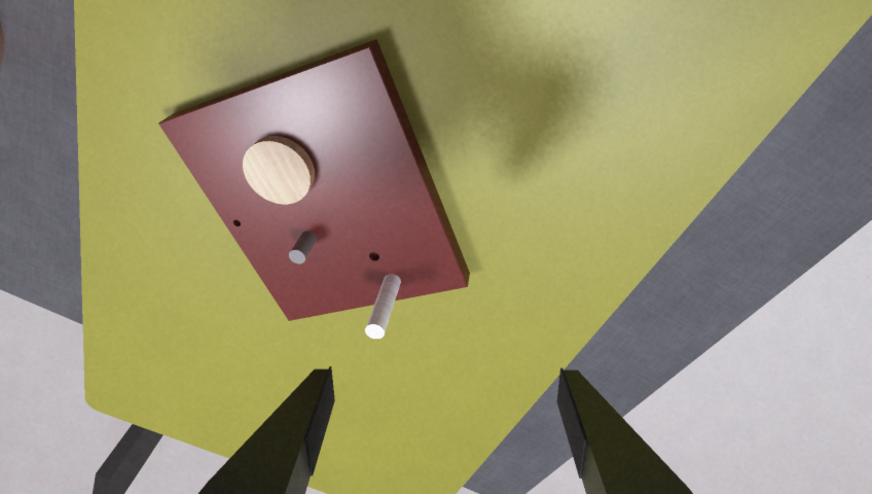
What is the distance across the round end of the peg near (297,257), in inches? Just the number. 0.4
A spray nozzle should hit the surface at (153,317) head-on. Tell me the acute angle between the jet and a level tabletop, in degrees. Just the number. 90
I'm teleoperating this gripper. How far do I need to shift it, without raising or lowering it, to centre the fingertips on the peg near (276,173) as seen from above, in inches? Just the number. 4.1
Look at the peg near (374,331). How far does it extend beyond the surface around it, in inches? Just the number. 1.7
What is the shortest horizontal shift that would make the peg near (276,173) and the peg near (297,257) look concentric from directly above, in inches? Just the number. 1.7
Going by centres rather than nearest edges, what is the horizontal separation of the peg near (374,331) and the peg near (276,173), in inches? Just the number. 3.5
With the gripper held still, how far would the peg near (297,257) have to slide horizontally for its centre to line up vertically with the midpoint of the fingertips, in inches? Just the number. 3.8
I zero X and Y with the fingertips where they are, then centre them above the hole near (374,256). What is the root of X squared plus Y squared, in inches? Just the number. 2.7
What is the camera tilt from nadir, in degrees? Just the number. 36
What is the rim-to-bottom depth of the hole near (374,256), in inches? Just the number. 0.2
